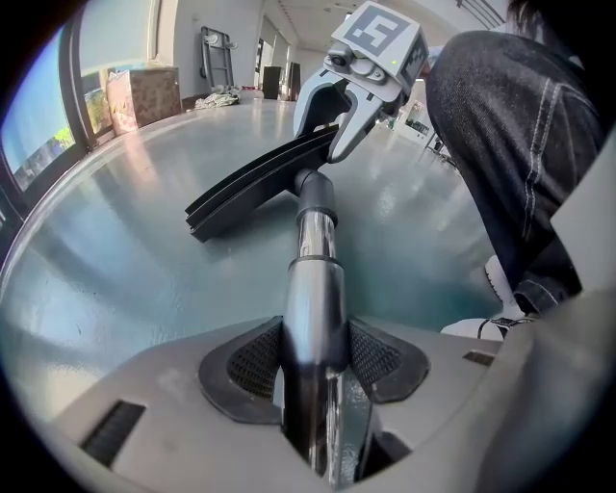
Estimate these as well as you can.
**Question:** What's the range from the camera to point (404, 238)? (in mm) Roughly is fine. Number only.
**Answer:** 196

**Question:** Identify the one closer to the camera: the chrome vacuum wand at (311, 280) or point (430, 183).
**Answer:** chrome vacuum wand at (311, 280)

**Question:** how much further back is point (430, 175) compared to point (316, 299)
(in mm) Roughly is fine. Number only.
**Answer:** 356

**Question:** Estimate the distance from the camera to point (249, 220). (in mm) Roughly is fine. Number only.
**Answer:** 160

**Question:** How far is point (311, 200) from me, looking through this camera? (in mm) Roughly is fine. Number only.
**Answer:** 127

**Question:** Point (218, 176) — depth? (in mm) Roughly is fine. Number only.
**Answer:** 199

**Question:** Calculate the distance from the chrome vacuum wand at (311, 280) to point (316, 299). (in mm) Roughly is fine. Number only.
**Answer:** 13

